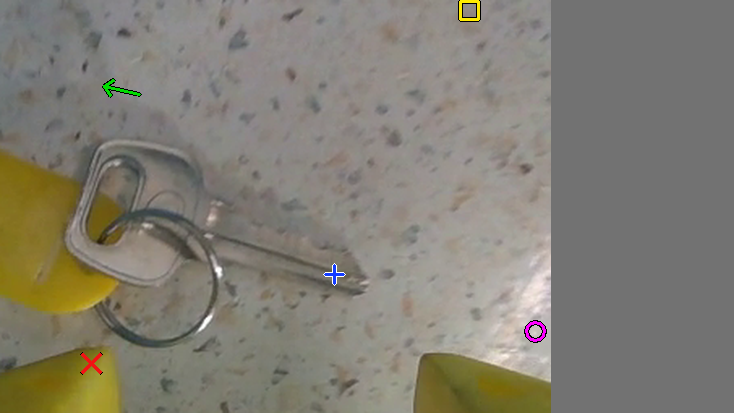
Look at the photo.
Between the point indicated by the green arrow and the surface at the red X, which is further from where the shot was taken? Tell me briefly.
The point indicated by the green arrow, it's more distant.
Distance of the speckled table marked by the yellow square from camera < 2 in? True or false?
false
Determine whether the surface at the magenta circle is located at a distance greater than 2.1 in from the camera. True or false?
true
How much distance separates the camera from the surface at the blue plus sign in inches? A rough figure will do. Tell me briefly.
Depth: 4 in.
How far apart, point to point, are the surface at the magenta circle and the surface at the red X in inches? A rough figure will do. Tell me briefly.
3 in or so.
